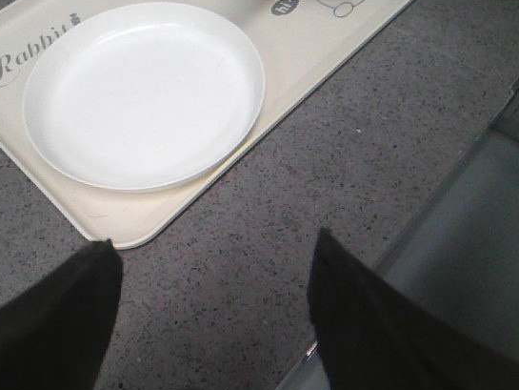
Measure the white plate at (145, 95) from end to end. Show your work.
Real span: about 18.2 cm
Endpoints: (24, 96), (263, 96)
Span in pixels = 263 - 24 = 239 px
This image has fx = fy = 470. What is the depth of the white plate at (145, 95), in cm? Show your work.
Distance from the camera = focal length * real span / span in pixels = 470 * 18.2 / 239 = 35.8 cm
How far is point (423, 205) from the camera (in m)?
0.310
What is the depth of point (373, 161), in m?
0.330
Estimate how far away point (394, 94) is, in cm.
35.9
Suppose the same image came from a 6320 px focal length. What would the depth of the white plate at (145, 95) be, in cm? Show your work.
Distance from the camera = focal length * real span / span in pixels = 6320 * 18.2 / 239 = 481.3 cm
